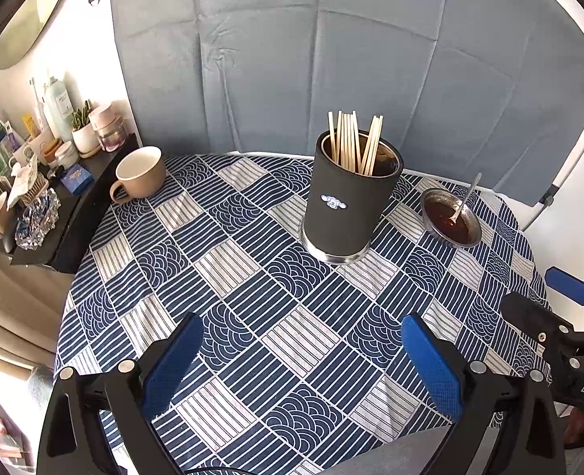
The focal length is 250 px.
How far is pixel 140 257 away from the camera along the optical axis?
340 mm

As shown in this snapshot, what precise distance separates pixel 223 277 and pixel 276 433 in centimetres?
22.0

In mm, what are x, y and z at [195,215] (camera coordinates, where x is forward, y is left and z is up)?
(396, 165, 37)

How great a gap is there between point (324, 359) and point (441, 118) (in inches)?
18.92

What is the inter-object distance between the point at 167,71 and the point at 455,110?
0.56m

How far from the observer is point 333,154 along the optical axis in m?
0.30

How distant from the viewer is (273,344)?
0.28 metres

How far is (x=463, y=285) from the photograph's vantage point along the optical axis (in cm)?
34.8

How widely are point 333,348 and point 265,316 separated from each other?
3.79 inches

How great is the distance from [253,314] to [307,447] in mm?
186

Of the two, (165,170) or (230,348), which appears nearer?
(230,348)

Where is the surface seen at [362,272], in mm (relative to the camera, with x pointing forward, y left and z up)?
(354, -105, -52)

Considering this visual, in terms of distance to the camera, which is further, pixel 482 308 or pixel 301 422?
pixel 482 308

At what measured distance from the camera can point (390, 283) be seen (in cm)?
34.6

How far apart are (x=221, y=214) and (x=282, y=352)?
0.789 ft

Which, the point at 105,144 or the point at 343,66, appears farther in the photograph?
the point at 105,144

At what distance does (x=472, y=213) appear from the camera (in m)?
0.40

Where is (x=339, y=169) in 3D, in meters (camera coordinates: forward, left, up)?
(0.246, -0.049, 0.070)

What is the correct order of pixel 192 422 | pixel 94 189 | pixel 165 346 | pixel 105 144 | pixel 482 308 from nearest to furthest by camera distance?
pixel 165 346, pixel 192 422, pixel 482 308, pixel 94 189, pixel 105 144

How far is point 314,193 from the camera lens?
302 millimetres

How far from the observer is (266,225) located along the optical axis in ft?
1.28

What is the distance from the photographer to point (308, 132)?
0.45 metres

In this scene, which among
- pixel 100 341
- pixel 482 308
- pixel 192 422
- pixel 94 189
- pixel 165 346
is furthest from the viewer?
pixel 94 189
